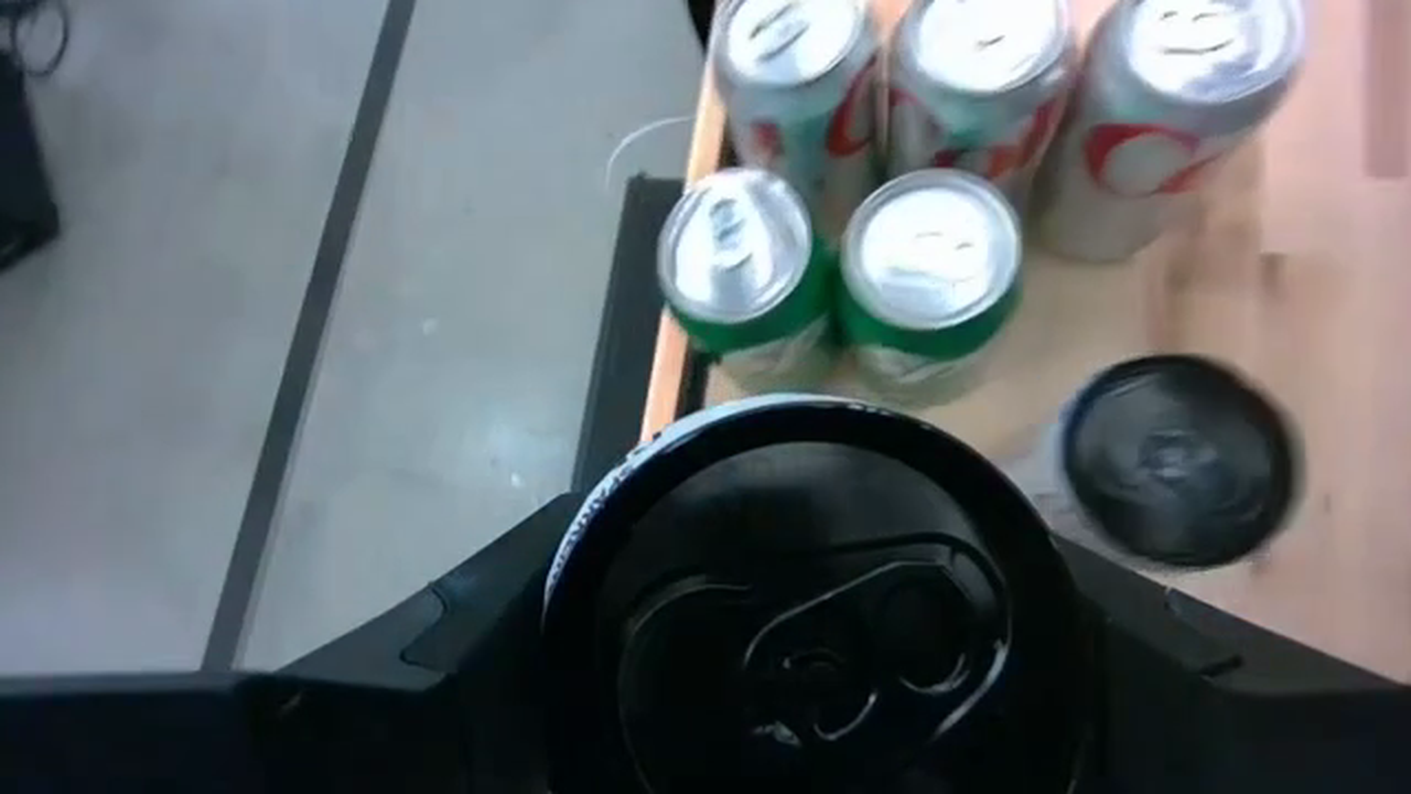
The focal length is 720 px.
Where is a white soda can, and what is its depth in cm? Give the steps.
Pixel: (982, 54)
Opposite edges: (889, 103), (1063, 103)
Apparent size = 1063 - 889 = 174 px
Real size ≈ 6.0 cm
Depth = focal length * real size / apparent size = 720 * 6.0 / 174 = 24.8 cm
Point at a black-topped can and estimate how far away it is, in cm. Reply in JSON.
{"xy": [1158, 477], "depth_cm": 17.6}
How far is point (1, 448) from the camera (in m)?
1.619
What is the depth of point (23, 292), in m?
1.696
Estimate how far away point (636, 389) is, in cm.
79.2
